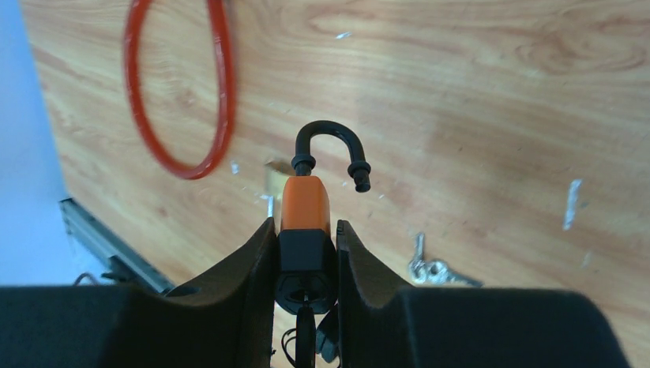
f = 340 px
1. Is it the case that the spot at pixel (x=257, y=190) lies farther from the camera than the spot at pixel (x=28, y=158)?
Nope
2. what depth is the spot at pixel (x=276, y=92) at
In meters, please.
Roughly 0.257 meters
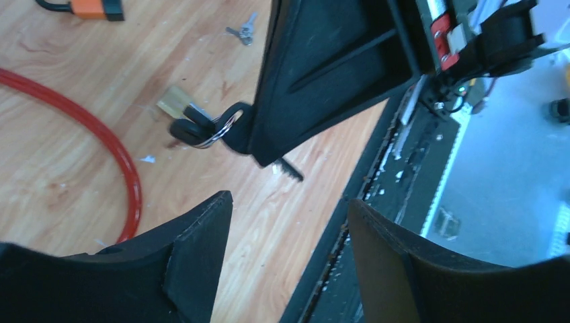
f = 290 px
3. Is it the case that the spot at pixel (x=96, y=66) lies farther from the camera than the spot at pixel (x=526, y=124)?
Nope
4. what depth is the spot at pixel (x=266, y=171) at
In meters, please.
Roughly 0.357 meters
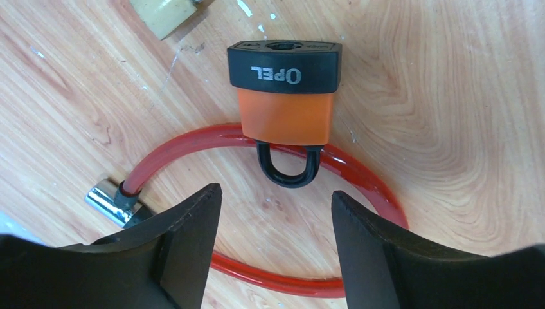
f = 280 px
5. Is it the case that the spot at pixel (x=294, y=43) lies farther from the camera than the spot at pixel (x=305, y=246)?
Nope
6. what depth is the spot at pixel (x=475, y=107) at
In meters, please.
Roughly 0.114 meters
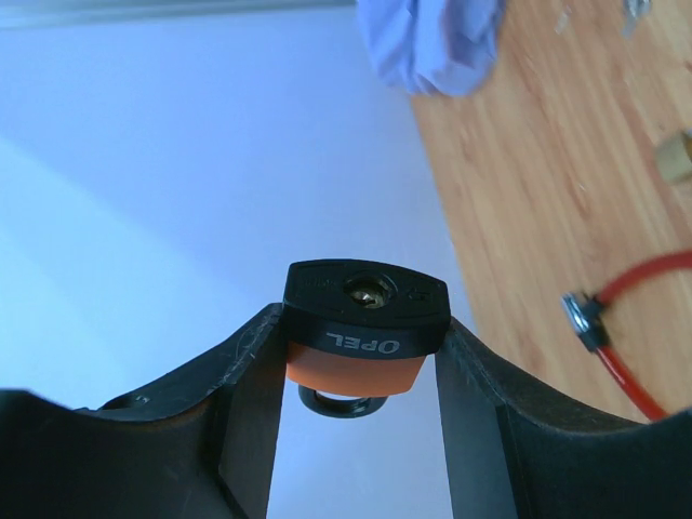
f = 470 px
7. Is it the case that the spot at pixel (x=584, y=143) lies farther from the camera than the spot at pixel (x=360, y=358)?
Yep
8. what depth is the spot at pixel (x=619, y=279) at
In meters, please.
Roughly 0.400 meters
